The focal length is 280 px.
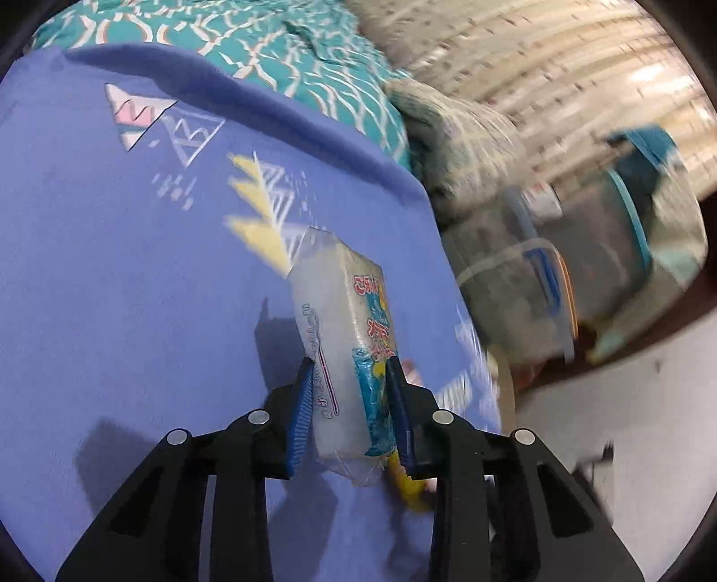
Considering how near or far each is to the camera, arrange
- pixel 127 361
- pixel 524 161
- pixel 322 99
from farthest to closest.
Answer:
pixel 524 161 > pixel 322 99 > pixel 127 361

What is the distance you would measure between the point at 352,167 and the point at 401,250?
0.139 metres

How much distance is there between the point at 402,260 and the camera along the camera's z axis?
35.8 cm

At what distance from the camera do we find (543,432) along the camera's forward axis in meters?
0.897

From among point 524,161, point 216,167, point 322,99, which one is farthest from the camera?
point 524,161

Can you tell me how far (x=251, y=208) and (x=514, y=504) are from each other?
0.238 meters

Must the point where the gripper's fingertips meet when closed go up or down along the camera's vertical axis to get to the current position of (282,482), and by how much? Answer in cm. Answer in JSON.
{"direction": "down", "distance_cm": 7.3}

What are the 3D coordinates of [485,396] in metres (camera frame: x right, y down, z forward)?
(0.213, 0.154, 0.385)

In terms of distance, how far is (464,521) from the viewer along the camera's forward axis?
3.9 centimetres

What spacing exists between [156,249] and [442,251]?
46.0 centimetres

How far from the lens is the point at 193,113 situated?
0.196 metres

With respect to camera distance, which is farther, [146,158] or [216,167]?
[216,167]

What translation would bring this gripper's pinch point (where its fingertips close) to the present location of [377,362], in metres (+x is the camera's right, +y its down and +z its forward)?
(0.011, -0.009, -0.019)

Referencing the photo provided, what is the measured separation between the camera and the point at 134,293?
0.117m

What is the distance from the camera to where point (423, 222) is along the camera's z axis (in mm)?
471

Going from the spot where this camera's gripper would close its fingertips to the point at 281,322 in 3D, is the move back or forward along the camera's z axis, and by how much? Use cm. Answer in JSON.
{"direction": "forward", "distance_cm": 5.5}

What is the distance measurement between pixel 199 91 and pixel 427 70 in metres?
1.432

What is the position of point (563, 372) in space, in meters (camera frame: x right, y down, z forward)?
(1.124, 0.381, 1.104)

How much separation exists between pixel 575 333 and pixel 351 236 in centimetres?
64.4

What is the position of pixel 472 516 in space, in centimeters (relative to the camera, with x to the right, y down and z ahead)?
(2.5, 4.5, 4.0)

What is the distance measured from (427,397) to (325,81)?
611 millimetres

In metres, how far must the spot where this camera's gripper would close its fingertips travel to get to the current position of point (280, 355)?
0.064

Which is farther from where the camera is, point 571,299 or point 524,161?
point 524,161

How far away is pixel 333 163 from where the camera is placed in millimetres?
339

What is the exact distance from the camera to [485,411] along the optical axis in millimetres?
371

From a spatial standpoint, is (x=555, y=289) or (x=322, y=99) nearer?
(x=322, y=99)

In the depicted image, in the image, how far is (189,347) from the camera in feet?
0.430
